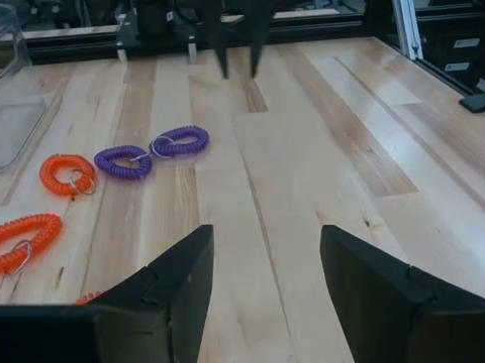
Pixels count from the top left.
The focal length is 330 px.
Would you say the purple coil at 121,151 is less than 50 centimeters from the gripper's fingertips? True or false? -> true
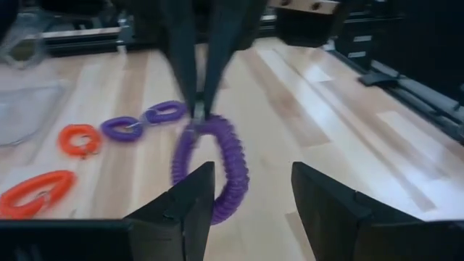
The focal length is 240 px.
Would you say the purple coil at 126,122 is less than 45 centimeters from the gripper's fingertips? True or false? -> true
